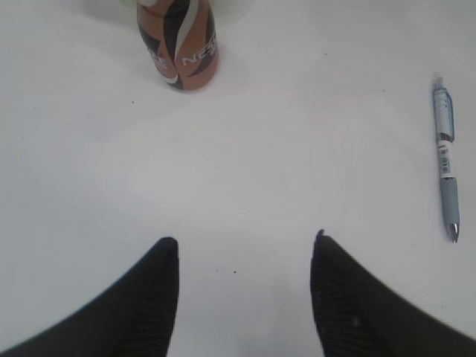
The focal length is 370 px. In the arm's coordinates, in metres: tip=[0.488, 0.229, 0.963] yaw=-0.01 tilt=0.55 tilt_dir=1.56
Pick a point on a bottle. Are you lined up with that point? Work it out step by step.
Bottle: pixel (175, 27)
Going straight down, the gripper lands at: (241, 245)
Error right in the picture ~ -0.046 m
Error up in the picture ~ 0.147 m
Picture right, in the arm's axes = (cos(yaw), sin(yaw)) = (cos(-0.01), sin(-0.01)) = (1.000, -0.010)
Picture up, in the arm's axes = (-sin(yaw), cos(yaw)) = (0.010, 1.000)
Move = error right * picture right + error up * picture up = -0.046 * (1.000, -0.010) + 0.147 * (0.010, 1.000) = (-0.045, 0.147) m
Goal = tip + move = (0.488, 0.229) + (-0.045, 0.147) = (0.443, 0.376) m
Length of the move = sqrt((-0.045)**2 + 0.147**2) = 0.154 m
Lined up (within 0.02 m)? 0.154 >= 0.02, so no
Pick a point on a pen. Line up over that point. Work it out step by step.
Pen: pixel (442, 98)
Going straight down, the gripper lands at: (241, 245)
Error right in the picture ~ 0.183 m
Error up in the picture ~ 0.134 m
Picture right, in the arm's axes = (cos(yaw), sin(yaw)) = (cos(-0.01), sin(-0.01)) = (1.000, -0.010)
Picture up, in the arm's axes = (-sin(yaw), cos(yaw)) = (0.010, 1.000)
Move = error right * picture right + error up * picture up = 0.183 * (1.000, -0.010) + 0.134 * (0.010, 1.000) = (0.184, 0.132) m
Goal = tip + move = (0.488, 0.229) + (0.184, 0.132) = (0.672, 0.361) m
Length of the move = sqrt(0.184**2 + 0.132**2) = 0.226 m
Lined up to begin with (within 0.02 m)? 0.226 >= 0.02, so no
